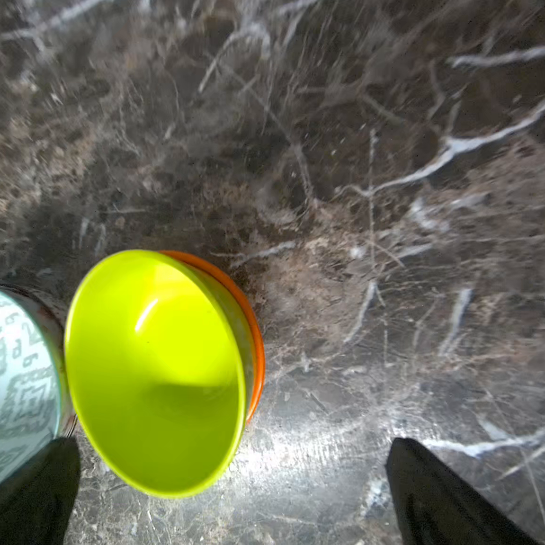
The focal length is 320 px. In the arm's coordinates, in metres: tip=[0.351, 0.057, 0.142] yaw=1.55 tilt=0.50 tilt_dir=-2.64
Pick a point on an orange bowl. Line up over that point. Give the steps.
Orange bowl: pixel (257, 360)
Where the gripper would land: (281, 339)
Gap right in the image: about -0.006 m
Gap up in the image: about 0.003 m
Image right, in the arm's axes = (cos(yaw), sin(yaw)) = (cos(1.55), sin(1.55)) = (0.021, 1.000)
Image up, in the arm's axes = (-sin(yaw), cos(yaw)) = (-1.000, 0.021)
Move = gap right * image right + gap up * image up = -0.006 * (0.021, 1.000) + 0.003 * (-1.000, 0.021) = (-0.003, -0.006) m
New position = tip + move = (0.351, 0.057) + (-0.003, -0.006) = (0.348, 0.051) m
Length of the move = sqrt((-0.003)^2 + (-0.006)^2) = 0.007 m
Already lined up (within 0.02 m)? 0.007 < 0.02, so yes
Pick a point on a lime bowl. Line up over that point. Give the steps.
Lime bowl: pixel (157, 370)
Where the gripper would land: (281, 339)
Gap right in the image: about -0.078 m
Gap up in the image: about -0.017 m
Image right, in the arm's axes = (cos(yaw), sin(yaw)) = (cos(1.55), sin(1.55)) = (0.021, 1.000)
Image up, in the arm's axes = (-sin(yaw), cos(yaw)) = (-1.000, 0.021)
Move = gap right * image right + gap up * image up = -0.078 * (0.021, 1.000) + (-0.017) * (-1.000, 0.021) = (0.015, -0.078) m
New position = tip + move = (0.351, 0.057) + (0.015, -0.078) = (0.366, -0.021) m
Length of the move = sqrt(0.015^2 + (-0.078)^2) = 0.079 m
Already lined up (within 0.02 m)? 0.079 >= 0.02, so no
